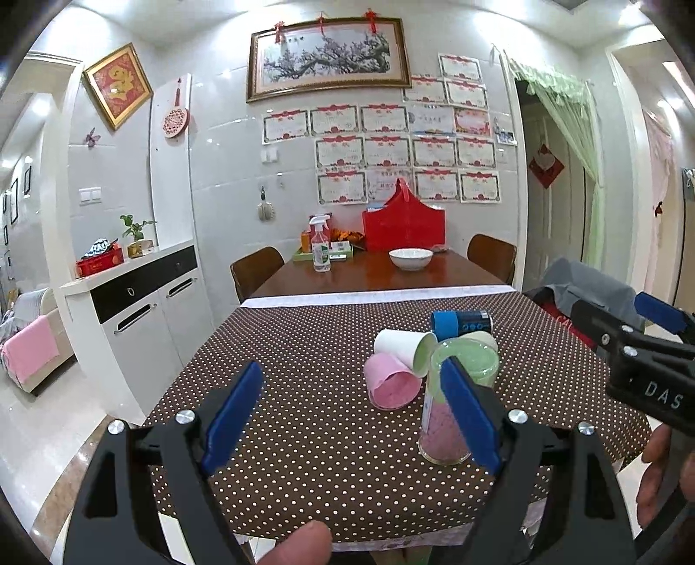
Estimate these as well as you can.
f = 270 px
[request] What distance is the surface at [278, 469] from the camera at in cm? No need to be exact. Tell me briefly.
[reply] About 25 cm from the camera.
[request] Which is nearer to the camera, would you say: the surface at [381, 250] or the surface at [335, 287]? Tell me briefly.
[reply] Going with the surface at [335, 287].
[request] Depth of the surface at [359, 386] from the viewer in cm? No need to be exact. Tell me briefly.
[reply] Close to 39 cm.
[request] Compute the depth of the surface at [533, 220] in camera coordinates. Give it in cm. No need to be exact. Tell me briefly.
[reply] 209 cm from the camera.
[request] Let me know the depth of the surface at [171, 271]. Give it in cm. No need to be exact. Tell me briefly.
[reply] 126 cm or so.
